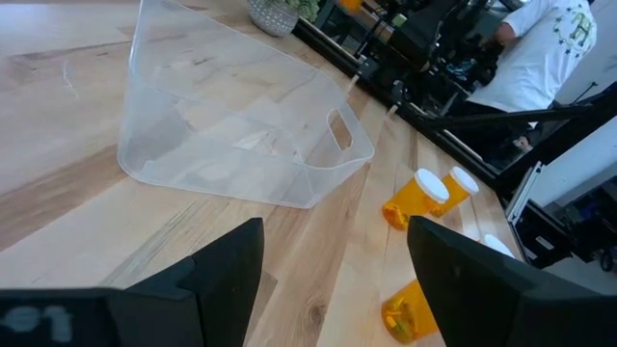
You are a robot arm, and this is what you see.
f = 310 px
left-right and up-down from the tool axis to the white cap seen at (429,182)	12 centimeters right, 7 centimeters down
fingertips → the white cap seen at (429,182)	26 centimeters
